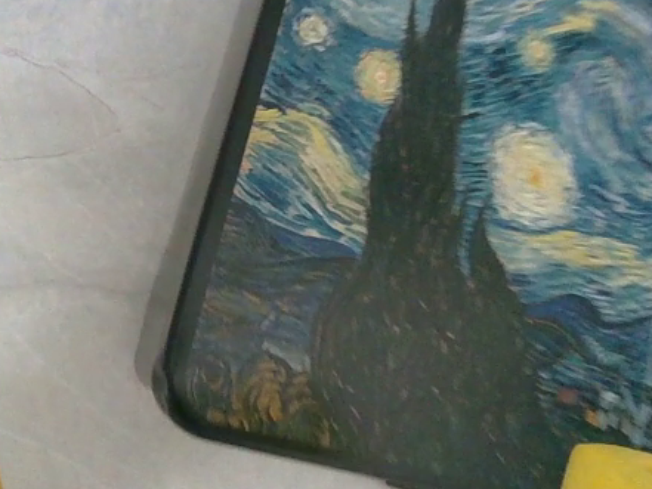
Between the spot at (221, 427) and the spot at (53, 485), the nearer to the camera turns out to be the spot at (221, 427).
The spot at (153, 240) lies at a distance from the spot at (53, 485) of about 90 mm.
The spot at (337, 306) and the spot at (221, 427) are 40 mm apart.
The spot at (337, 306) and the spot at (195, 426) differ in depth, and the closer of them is the spot at (195, 426).
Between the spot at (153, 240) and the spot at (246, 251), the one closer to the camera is the spot at (246, 251).
